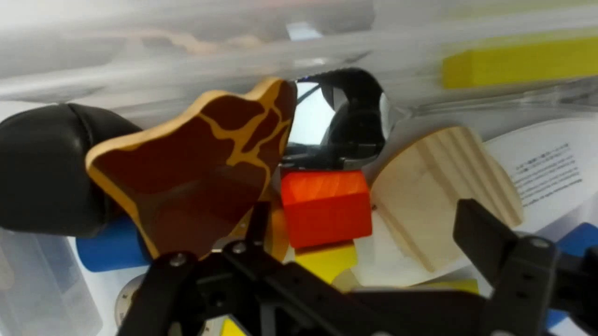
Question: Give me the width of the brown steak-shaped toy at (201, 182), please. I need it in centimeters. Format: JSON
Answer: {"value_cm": 7.6}

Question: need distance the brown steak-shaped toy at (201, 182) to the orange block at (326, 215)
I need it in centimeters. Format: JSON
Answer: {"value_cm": 6.2}

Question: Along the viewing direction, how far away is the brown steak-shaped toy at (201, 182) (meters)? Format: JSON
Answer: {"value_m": 0.141}

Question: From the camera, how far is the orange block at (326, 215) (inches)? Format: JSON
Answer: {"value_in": 6.5}

